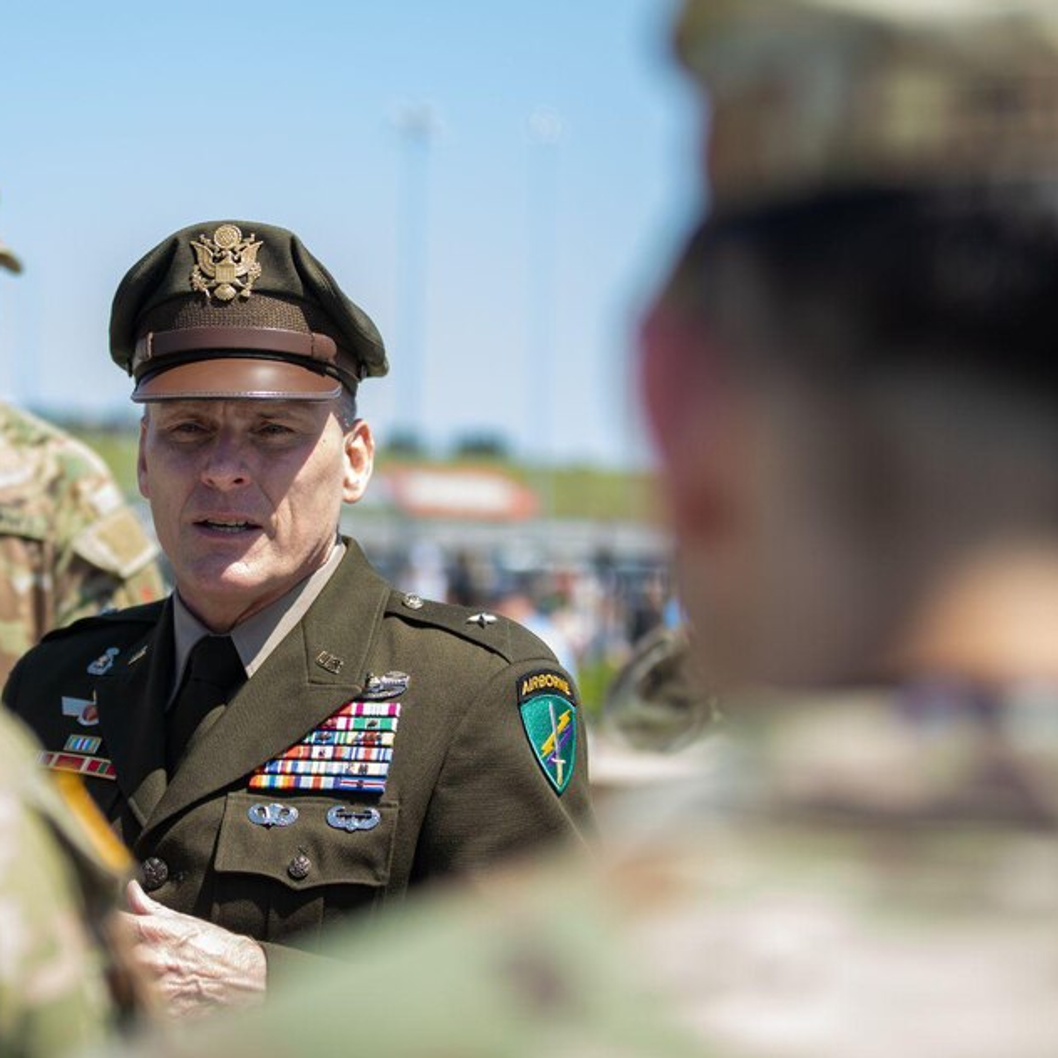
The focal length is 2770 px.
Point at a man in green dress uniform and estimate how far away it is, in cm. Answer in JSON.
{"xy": [283, 647], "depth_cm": 262.9}
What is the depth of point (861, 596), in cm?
150.7
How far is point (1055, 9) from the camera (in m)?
1.494
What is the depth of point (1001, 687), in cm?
148.5
